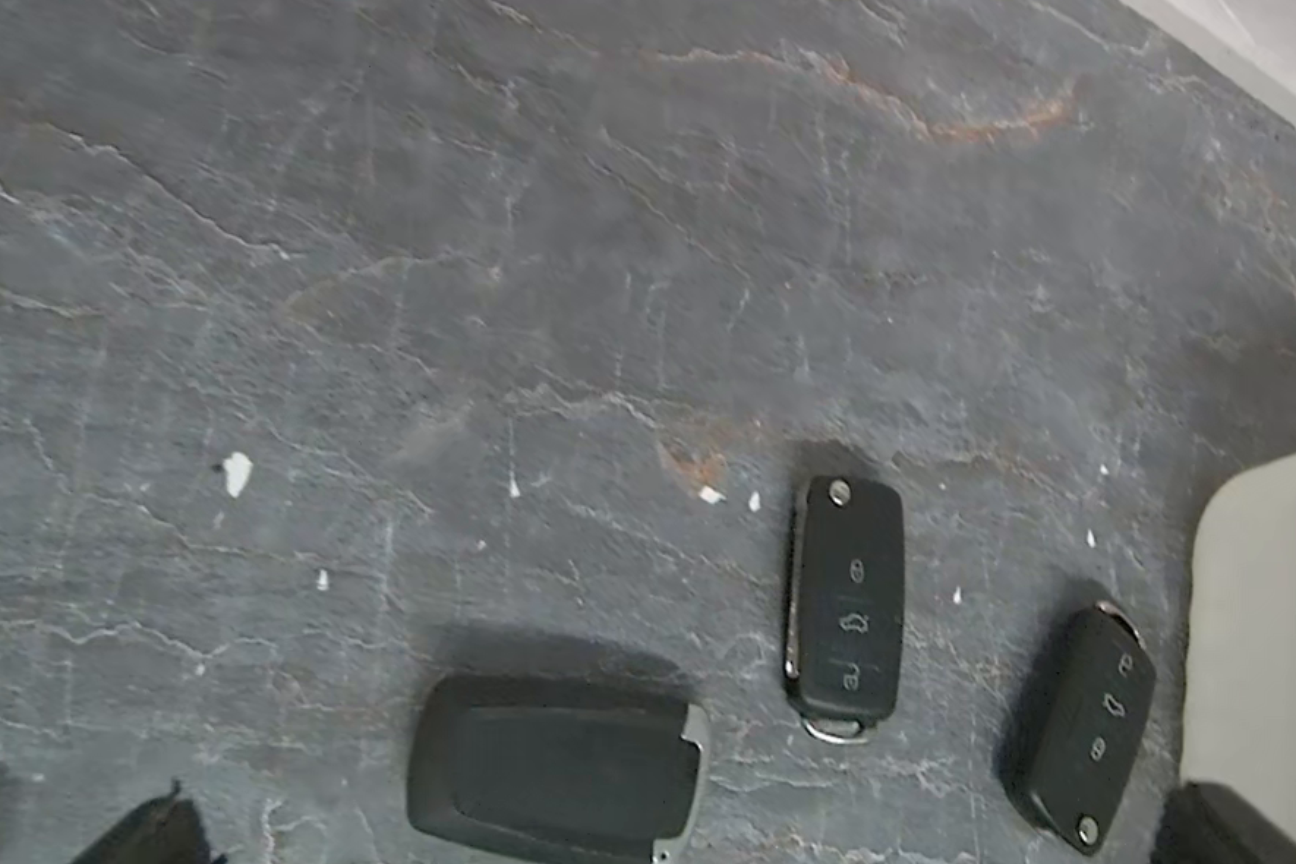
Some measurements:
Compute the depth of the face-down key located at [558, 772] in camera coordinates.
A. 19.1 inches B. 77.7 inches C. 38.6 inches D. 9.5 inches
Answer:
D
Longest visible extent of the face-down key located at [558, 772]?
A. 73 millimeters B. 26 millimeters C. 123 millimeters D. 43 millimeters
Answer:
A
